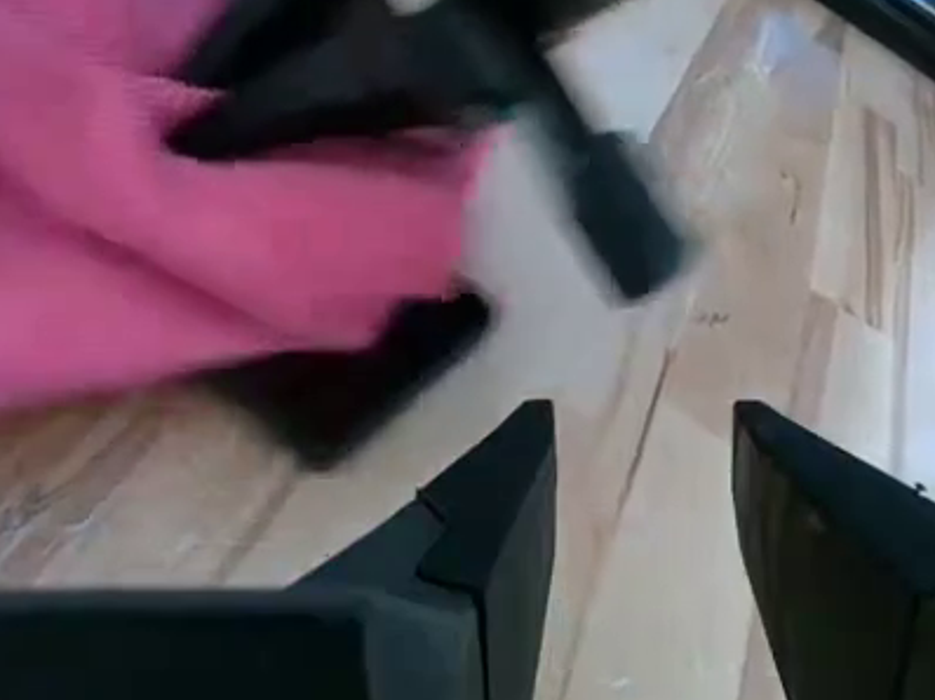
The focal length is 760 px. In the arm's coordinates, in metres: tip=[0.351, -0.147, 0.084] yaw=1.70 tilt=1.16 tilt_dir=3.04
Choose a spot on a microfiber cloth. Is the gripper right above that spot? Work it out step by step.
Microfiber cloth: pixel (59, 264)
Going straight down, the gripper lands at: (442, 639)
Error right in the picture: about -0.094 m
Error up in the picture: about 0.043 m
Picture right, in the arm's axes = (cos(yaw), sin(yaw)) = (cos(1.70), sin(1.70)) = (-0.129, 0.992)
Picture up, in the arm's axes = (-sin(yaw), cos(yaw)) = (-0.992, -0.129)
Move = error right * picture right + error up * picture up = -0.094 * (-0.129, 0.992) + 0.043 * (-0.992, -0.129) = (-0.031, -0.099) m
Target = tip + move = (0.351, -0.147) + (-0.031, -0.099) = (0.320, -0.246) m
Distance to move = sqrt((-0.031)^2 + (-0.099)^2) = 0.104 m
Lined up (within 0.02 m)? 0.104 >= 0.02, so no
